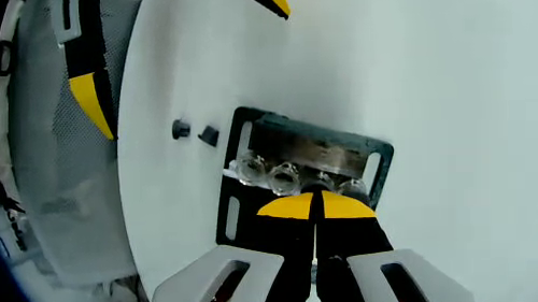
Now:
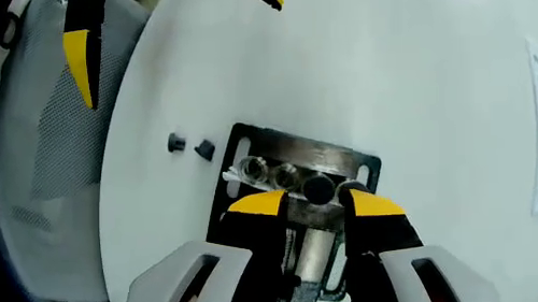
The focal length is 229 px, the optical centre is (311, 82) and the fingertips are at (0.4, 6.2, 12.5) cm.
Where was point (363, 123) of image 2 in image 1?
[376, 106]
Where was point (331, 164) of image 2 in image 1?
[335, 164]
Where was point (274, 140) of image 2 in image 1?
[277, 132]
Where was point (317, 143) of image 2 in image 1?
[323, 136]
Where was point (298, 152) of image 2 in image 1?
[300, 149]
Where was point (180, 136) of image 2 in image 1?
[184, 123]
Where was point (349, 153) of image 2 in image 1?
[355, 149]
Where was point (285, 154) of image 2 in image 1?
[287, 151]
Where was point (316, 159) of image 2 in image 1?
[319, 158]
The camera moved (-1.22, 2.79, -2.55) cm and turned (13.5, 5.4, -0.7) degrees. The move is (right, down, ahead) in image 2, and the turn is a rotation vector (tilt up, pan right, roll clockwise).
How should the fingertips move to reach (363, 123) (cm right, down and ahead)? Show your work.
Match in image 1: (376, 106)
Lens distortion: small
Corrected for the turn = (376, 106) rotated by (-13.5, -5.4, 0.7) degrees = (355, 163)
Parallax in y = 163 − 123 = 40 px
Pixels from centre = 163 − 82 = 81 px
Depth = (focal length × move down − pixels from centre × move ahead) / parallax = (229 × 2.79 − 81 × (-2.55)) / 40 = (638.91 − (-206.55)) / 40 = 845.46 / 40 = 21.1 cm
Right of the camera = (x − centre x) × depth / focal length = (363 − 311) × 21.1 / 229 = 4.8 cm
Down from the camera = (y − centre y) × depth / focal length = (123 − 82) × 21.1 / 229 = 3.8 cm
Offset = (right, down, depth) − fingertips = (4.8, 3.8, 21.1) − (0.4, 6.2, 12.5) = (4.4, -2.4, 8.6) cm
Would closing now pinch that exact spot? no
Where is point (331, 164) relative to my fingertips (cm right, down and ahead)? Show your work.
Match in image 1: (335, 164)
Lens distortion: small
Corrected for the turn = (335, 164) rotated by (-13.5, -5.4, 0.7) degrees = (313, 231)
Parallax in y = 231 − 164 = 67 px
Pixels from centre = 231 − 82 = 149 px
Depth = (focal length × move down − pixels from centre × move ahead) / parallax = (229 × 2.79 − 149 × (-2.55)) / 67 = (638.91 − (-379.95)) / 67 = 1018.86 / 67 = 15.2 cm
Right of the camera ≈ 1.5 cm
Down from the camera ≈ 5.7 cm
Offset = (right, down, depth) − fingertips = (1.5, 5.7, 15.2) − (0.4, 6.2, 12.5) = (1.1, -0.5, 2.7) cm
Would closing now pinch that exact spot? no
